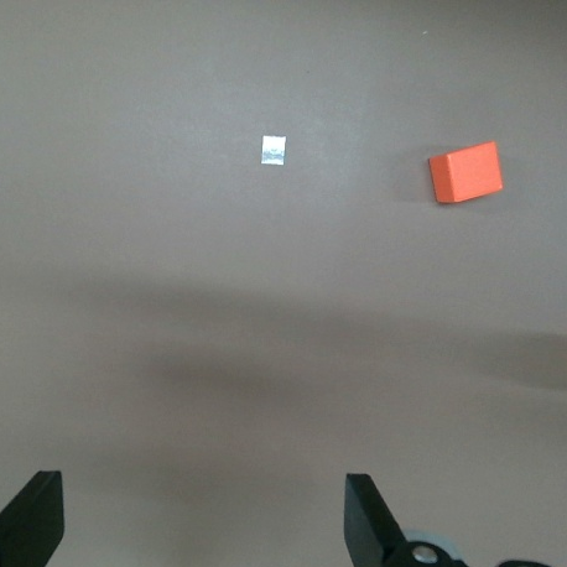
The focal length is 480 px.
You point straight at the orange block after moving 23.7 centimeters to the right and 16.1 centimeters up.
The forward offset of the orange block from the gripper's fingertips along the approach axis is 31.9 centimeters.
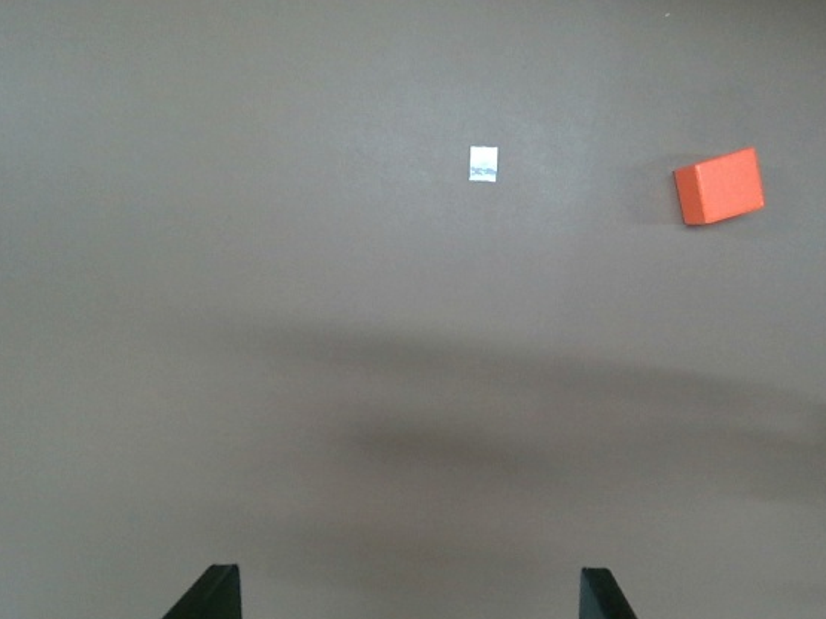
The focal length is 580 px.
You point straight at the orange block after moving 22.7 centimeters to the right and 17.5 centimeters up.
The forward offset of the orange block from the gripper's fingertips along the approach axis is 31.2 centimeters.
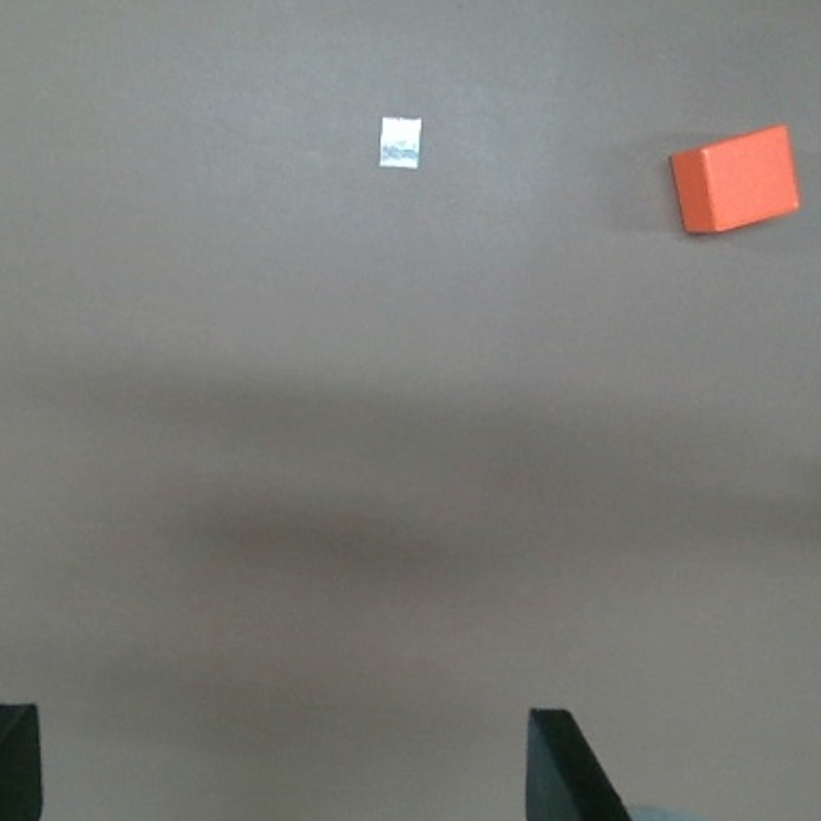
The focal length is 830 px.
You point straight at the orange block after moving 23.5 centimeters to the right and 16.6 centimeters up.
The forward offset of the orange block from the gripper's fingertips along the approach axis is 31.6 centimeters.
